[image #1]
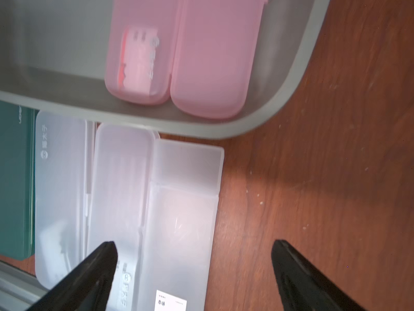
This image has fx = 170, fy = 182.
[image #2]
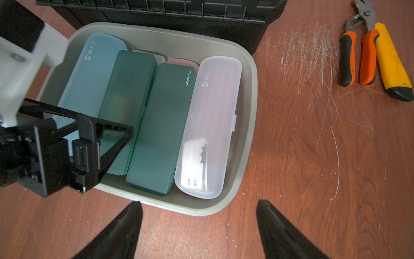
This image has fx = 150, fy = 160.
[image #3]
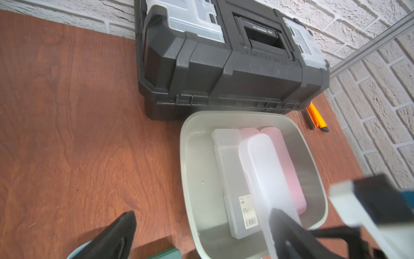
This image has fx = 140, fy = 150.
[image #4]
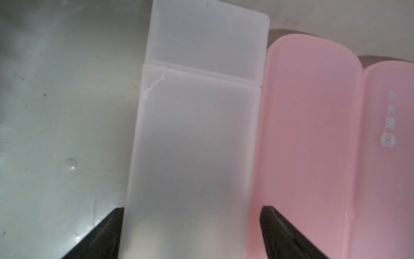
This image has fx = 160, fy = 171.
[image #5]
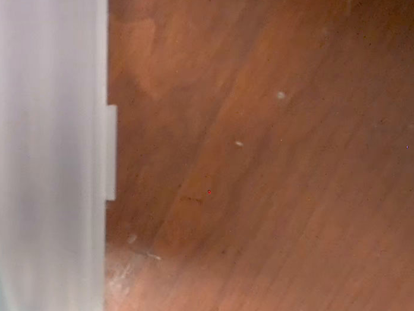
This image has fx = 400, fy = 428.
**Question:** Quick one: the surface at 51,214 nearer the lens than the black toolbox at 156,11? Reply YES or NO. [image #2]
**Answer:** NO.

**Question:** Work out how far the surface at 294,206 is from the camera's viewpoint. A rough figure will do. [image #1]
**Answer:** Roughly 18 cm.

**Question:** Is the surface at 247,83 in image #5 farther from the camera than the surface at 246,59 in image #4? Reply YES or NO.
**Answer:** YES.

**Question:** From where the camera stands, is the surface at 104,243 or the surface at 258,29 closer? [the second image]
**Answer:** The surface at 104,243.

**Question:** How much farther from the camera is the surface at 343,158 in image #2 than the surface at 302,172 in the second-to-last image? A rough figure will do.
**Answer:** 13 cm.

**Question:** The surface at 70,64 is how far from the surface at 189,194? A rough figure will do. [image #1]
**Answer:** Roughly 20 cm.

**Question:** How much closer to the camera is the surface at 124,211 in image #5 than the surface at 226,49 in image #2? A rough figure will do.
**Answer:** 12 cm.

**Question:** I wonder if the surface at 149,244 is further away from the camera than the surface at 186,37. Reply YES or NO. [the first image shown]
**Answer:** YES.

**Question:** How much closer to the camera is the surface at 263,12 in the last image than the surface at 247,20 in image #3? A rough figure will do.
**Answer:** 13 cm.

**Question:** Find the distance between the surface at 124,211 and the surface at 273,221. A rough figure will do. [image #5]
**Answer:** Roughly 5 cm.

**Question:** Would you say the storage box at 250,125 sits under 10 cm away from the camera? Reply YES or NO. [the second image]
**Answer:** NO.

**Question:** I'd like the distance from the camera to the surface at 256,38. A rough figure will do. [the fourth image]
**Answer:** Roughly 11 cm.

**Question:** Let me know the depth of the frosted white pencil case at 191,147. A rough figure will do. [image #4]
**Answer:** Roughly 11 cm.

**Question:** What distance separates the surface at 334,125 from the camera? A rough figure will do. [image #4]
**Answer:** Roughly 13 cm.

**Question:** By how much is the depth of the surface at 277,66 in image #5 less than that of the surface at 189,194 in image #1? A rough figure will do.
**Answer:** 6 cm.

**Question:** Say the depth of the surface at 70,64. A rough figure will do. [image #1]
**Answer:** Roughly 20 cm.

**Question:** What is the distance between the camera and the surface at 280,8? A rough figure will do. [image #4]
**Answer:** Roughly 12 cm.

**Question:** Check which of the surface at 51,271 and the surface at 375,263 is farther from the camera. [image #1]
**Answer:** The surface at 51,271.

